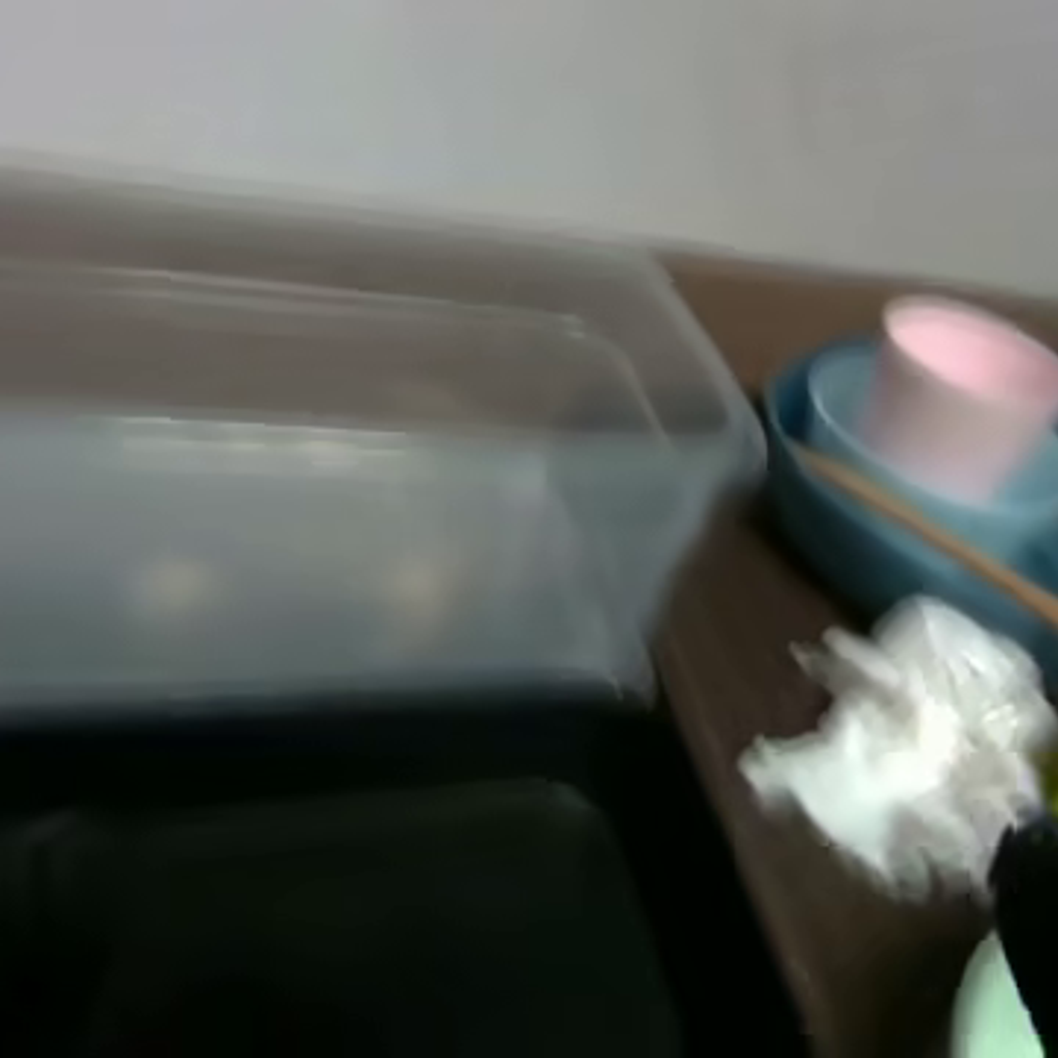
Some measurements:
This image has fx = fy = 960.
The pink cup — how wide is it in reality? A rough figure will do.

66 millimetres.

